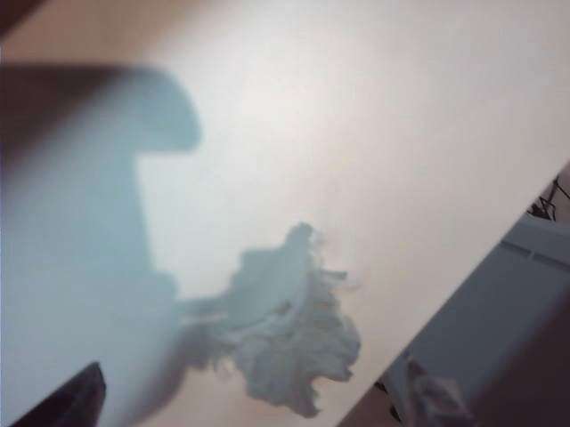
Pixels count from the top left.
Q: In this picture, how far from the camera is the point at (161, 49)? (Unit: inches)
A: 5.4
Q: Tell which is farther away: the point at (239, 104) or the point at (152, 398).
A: point at (152, 398)
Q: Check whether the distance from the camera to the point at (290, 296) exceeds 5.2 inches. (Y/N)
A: Y
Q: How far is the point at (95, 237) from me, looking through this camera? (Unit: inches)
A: 5.8
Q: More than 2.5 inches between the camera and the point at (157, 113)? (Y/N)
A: Y
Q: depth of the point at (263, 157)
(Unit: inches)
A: 6.0
